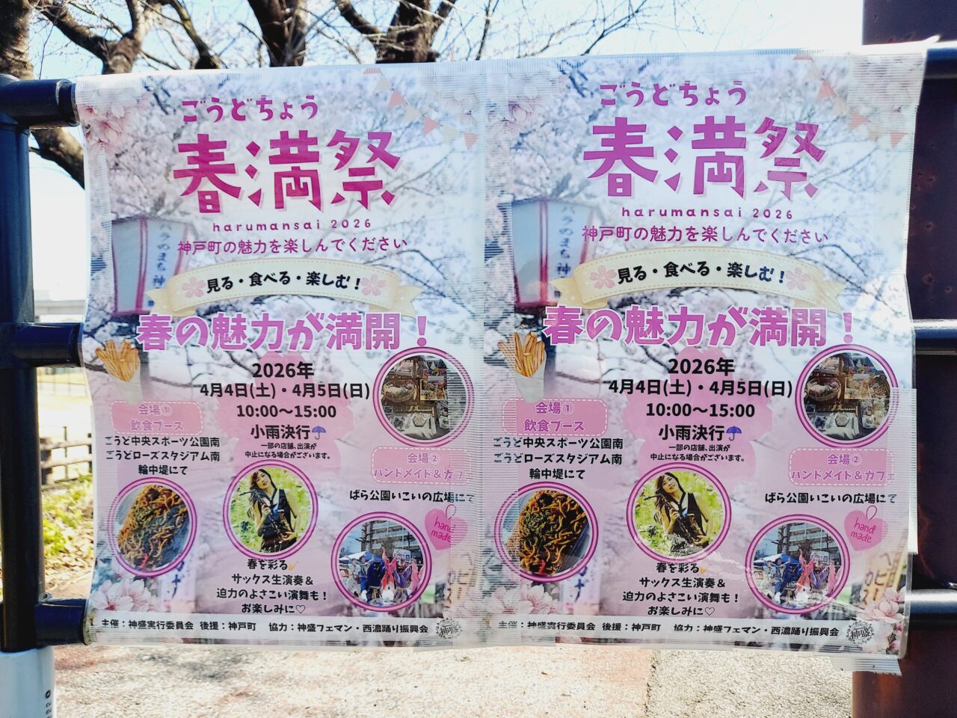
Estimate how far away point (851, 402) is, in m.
0.479
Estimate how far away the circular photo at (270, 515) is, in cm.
50.8
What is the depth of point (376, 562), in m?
0.499
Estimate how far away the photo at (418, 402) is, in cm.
49.7
